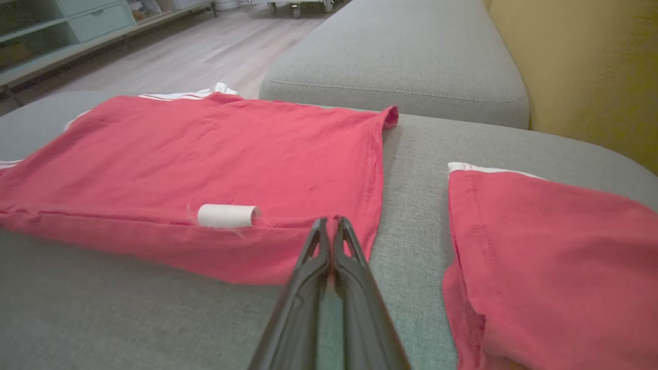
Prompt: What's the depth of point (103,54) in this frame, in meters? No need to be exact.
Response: It's 1.91 m away.

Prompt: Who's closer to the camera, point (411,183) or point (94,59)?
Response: That would be point (411,183).

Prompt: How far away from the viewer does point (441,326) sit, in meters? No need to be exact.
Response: Depth: 0.15 m.

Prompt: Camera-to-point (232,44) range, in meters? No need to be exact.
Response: Around 1.83 m.

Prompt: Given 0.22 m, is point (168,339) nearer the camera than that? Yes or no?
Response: Yes

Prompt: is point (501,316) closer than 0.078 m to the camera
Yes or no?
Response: No

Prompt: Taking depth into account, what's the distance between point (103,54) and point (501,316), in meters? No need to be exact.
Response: Approximately 2.86 m.

